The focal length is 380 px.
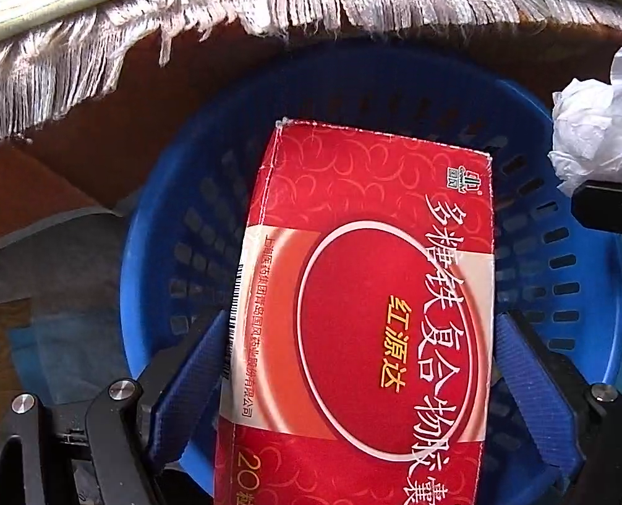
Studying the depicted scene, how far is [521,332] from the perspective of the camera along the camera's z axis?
0.092m

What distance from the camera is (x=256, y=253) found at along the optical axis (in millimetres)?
112

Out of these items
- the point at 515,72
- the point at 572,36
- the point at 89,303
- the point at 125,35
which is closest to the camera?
the point at 125,35

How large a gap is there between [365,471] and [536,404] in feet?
0.167

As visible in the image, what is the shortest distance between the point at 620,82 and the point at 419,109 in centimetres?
13.2

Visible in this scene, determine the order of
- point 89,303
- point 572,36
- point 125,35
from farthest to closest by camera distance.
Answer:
1. point 89,303
2. point 572,36
3. point 125,35

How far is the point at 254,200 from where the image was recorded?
0.384 ft

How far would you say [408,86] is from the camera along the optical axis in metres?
0.184

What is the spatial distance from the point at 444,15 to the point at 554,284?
0.180 metres

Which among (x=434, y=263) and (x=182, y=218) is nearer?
(x=434, y=263)

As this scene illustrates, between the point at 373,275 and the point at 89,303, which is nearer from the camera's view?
the point at 373,275

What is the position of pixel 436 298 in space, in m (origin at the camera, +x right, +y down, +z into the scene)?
(0.037, 0.014, 0.108)

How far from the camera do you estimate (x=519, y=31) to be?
0.411ft

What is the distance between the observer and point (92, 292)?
384mm

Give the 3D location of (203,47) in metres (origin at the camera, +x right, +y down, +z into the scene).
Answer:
(-0.036, -0.063, 0.104)

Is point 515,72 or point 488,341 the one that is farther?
point 515,72

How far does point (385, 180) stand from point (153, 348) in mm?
109

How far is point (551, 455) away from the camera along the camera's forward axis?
64 millimetres

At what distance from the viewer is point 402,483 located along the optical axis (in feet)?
0.313

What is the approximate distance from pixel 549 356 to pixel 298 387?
0.067m

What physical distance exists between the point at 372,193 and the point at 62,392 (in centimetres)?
44.6

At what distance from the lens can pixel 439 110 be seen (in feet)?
0.655

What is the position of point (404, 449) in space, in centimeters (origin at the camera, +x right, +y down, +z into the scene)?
(2.5, 5.8, 9.8)
